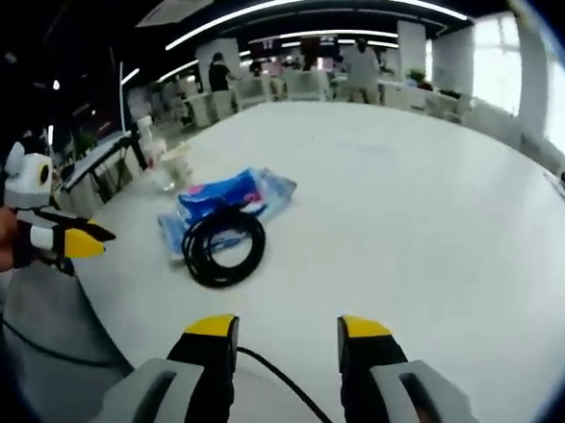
Prompt: Could you check which is nearer to the camera, point (x=128, y=302) or point (x=402, y=173)?
Response: point (x=128, y=302)

Prompt: Is point (x=347, y=311) further away from the camera than point (x=243, y=97)?
Response: nope

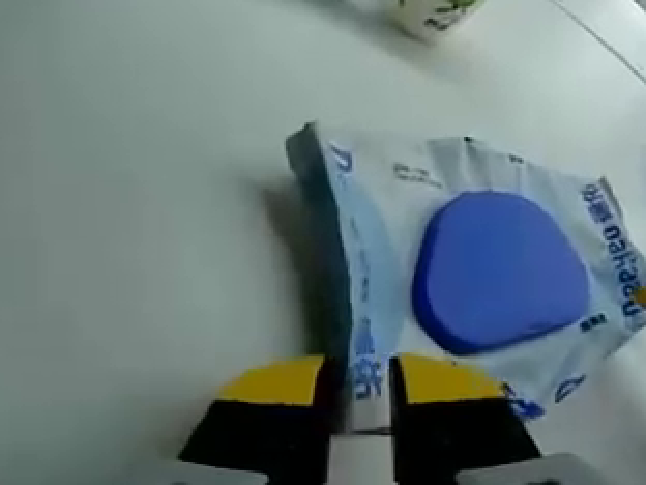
Prompt: Could you check which is nearer to the camera, point (x=375, y=144) or point (x=189, y=229)?
Response: point (x=189, y=229)

Prompt: Is point (x=553, y=258) further away from the camera than point (x=5, y=270)?
Response: yep

